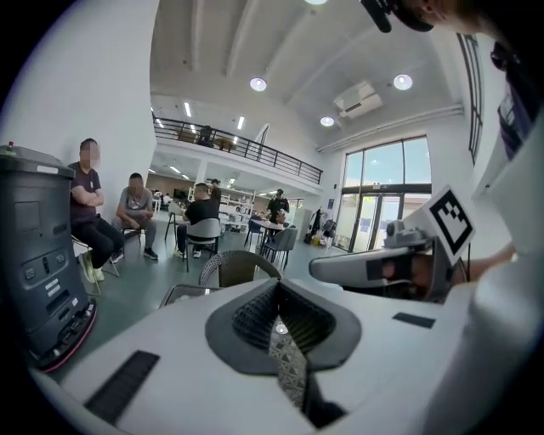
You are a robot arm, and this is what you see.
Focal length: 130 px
Pixel x=199, y=282 has a depth from the camera of 1.9 feet.
distance from pixel x=381, y=189 to pixel x=210, y=228 is roughly 17.1 feet
A straight line from pixel x=293, y=143 to pixel x=339, y=138 would be 7.1 feet long.
The distance between the lens and pixel x=293, y=143 is 18.4 feet.
